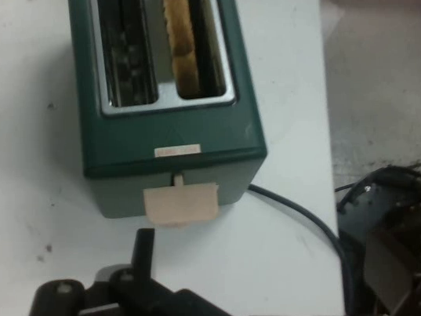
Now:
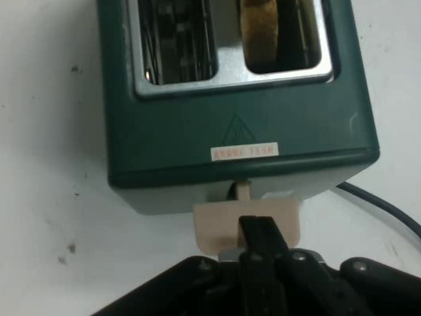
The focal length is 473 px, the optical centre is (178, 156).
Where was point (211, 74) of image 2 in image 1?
[154, 100]
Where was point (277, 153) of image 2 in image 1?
[199, 151]
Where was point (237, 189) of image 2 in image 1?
[174, 179]
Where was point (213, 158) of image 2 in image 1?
[156, 155]
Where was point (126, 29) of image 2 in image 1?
[95, 70]
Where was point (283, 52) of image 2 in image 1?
[205, 88]
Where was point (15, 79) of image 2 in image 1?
[1, 115]
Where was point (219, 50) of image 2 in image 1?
[159, 85]
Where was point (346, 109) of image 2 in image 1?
[244, 122]
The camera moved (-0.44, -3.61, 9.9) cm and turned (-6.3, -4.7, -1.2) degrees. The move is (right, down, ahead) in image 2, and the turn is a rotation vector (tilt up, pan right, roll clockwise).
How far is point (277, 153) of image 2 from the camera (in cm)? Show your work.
Match in image 1: (199, 151)
Lens distortion: small
Without the rotation = (199, 151) rotated by (6.3, 4.7, 1.2) degrees = (239, 99)
Disparity in y = 99 − 153 = -54 px
Pixels from centre = 99 − 156 = -57 px
Depth = (focal length × move down − pixels from centre × move ahead) ÷ disparity = (473 × (-3.61) − (-57) × 9.9) ÷ (-54) = (-1707.53 − (-564.3)) ÷ (-54) = -1143.23 ÷ (-54) = 21.2 cm
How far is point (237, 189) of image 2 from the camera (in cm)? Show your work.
Match in image 1: (174, 179)
Lens distortion: small
Without the rotation = (174, 179) rotated by (6.3, 4.7, 1.2) degrees = (213, 127)
Disparity in y = 127 − 189 = -62 px
Pixels from centre = 127 − 156 = -29 px
Depth = (focal length × move down − pixels from centre × move ahead) ÷ disparity = (473 × (-3.61) − (-29) × 9.9) ÷ (-62) = (-1707.53 − (-287.1)) ÷ (-62) = -1420.43 ÷ (-62) = 22.9 cm
